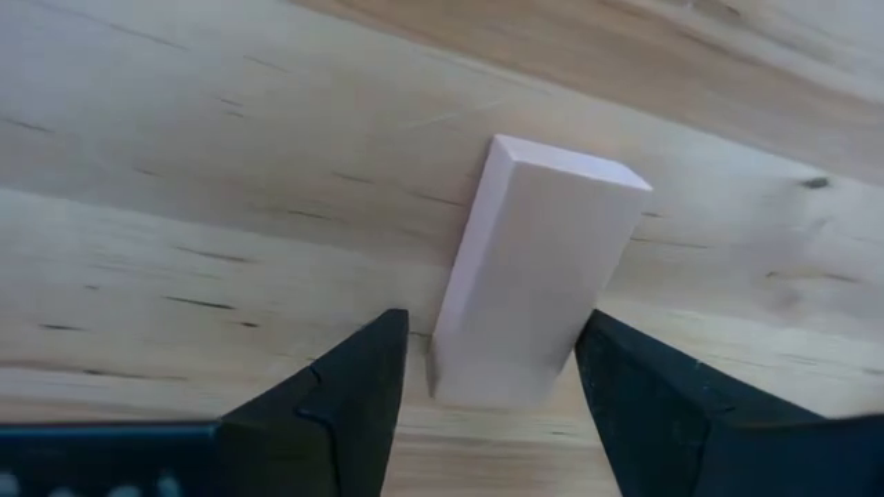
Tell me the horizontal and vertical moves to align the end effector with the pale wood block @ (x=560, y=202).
1 cm to the right, 4 cm up

